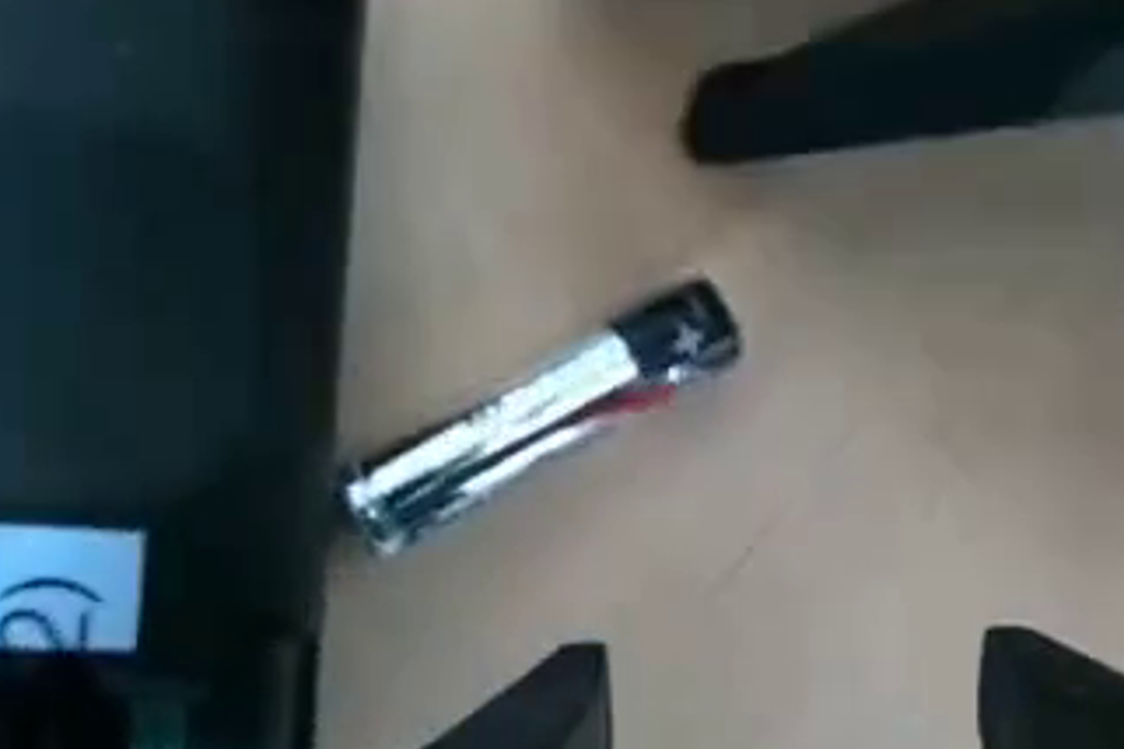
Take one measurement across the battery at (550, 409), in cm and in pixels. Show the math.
Actual span ≈ 4.4 cm
Edges: (355, 520), (730, 309)
Span in the image = √((730 - 355)² + (520 - 309)²) = 430 px
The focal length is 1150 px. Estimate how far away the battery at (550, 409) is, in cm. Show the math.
Depth = focal length × actual span / span in the image = 1150 × 4.4 / 430 = 11.8 cm
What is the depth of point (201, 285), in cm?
9.1
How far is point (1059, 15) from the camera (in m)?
0.10
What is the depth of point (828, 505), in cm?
13.1
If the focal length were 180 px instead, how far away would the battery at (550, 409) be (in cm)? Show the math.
Depth = focal length × actual span / span in the image = 180 × 4.4 / 430 = 1.8 cm
